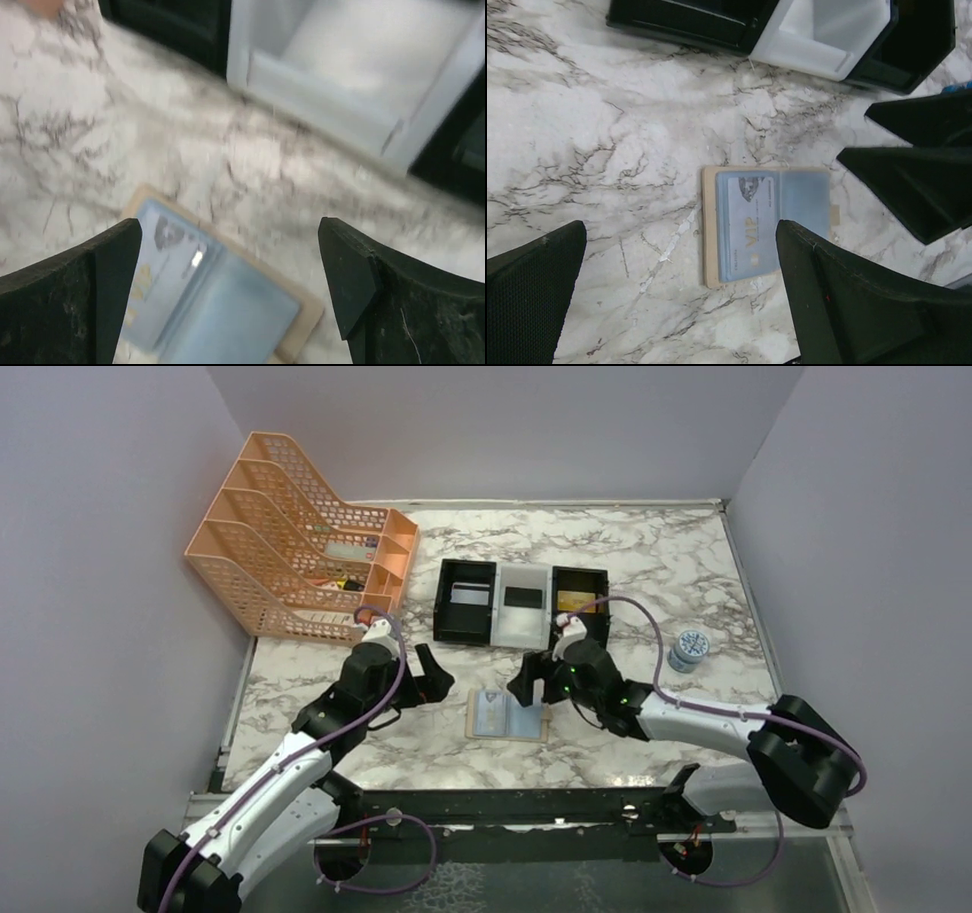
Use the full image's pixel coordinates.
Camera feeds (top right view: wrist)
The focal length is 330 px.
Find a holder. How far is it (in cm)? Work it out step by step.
Position in the image: (767, 223)
Opposite edges: (765, 168), (767, 274)
Size in the image = √((767 − 765)² + (274 − 168)²) = 106 px
Physical size ≈ 9.9 cm
Distance = focal length × physical size / size in the image = 330 × 9.9 / 106 = 30.8 cm
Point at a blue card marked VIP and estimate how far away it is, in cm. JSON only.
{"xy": [747, 228], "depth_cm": 29.4}
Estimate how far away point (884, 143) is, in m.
0.418
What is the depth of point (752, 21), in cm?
25.2
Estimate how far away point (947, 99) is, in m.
0.254
